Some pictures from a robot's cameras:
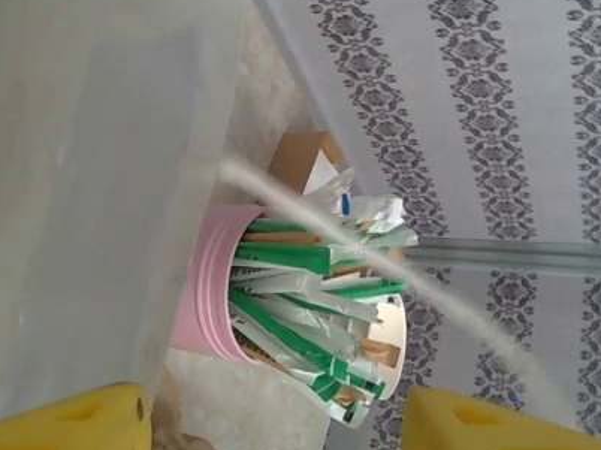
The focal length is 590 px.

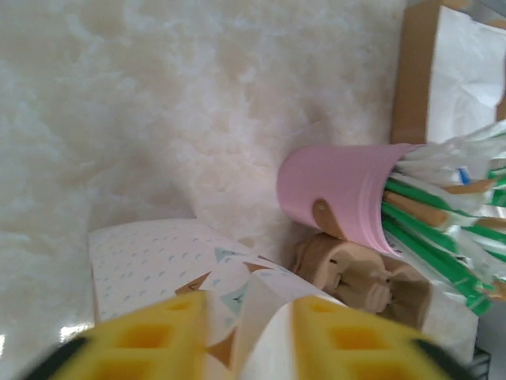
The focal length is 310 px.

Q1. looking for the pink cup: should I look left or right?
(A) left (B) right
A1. (B)

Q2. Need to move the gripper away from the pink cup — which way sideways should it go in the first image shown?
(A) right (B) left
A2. (A)

